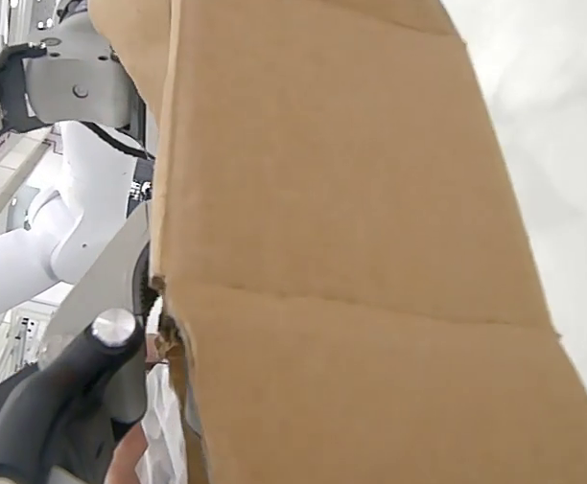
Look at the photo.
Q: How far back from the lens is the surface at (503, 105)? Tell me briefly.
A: Estimated at 14 inches.
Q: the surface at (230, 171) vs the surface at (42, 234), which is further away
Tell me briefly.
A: The surface at (42, 234) is more distant.
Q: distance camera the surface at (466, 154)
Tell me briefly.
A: It's 3 inches away.
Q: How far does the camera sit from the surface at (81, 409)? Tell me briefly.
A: 3 inches from the camera.
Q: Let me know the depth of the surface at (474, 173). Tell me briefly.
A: Depth: 3 inches.
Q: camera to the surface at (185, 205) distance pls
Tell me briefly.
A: 3 inches, roughly.
